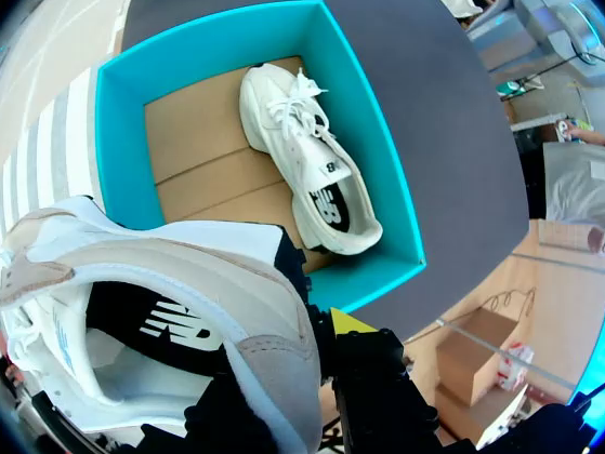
Query: the white sneaker at 293,135 or point 272,290 nearer to camera
(A) point 272,290
(B) the white sneaker at 293,135
Result: A
Query: I need to know: is point 389,107 nearer the camera than the beige sneaker at 185,268 is?
(A) Yes
(B) No
Result: B
Query: In terms of distance to the camera, which is greater: point 255,67 or point 117,202?
(A) point 117,202
(B) point 255,67
Result: B
Query: Given point 443,231 and point 253,148, return the one closer to the camera.
(A) point 253,148
(B) point 443,231
Result: A
Query: distance the white sneaker at 293,135 and point 272,290
(A) 199 mm
(B) 333 mm
Result: A
